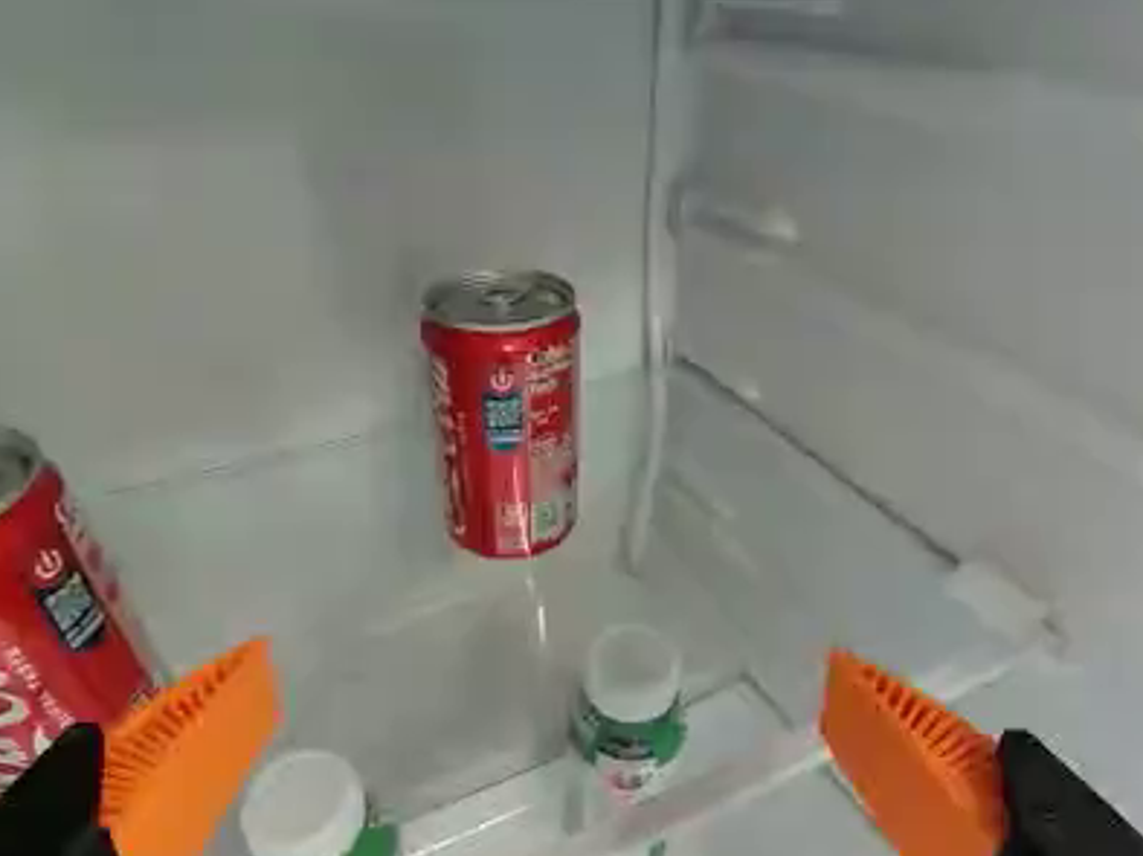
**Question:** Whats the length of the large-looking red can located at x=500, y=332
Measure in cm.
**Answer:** 10.8 centimeters

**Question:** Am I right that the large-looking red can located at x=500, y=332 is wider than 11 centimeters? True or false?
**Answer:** False

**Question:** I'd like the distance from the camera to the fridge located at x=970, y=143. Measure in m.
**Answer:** 0.232 meters

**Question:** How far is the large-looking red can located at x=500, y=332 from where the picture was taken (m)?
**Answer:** 0.226 meters

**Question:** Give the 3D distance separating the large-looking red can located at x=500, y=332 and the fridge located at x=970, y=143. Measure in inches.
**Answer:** 6.7 inches

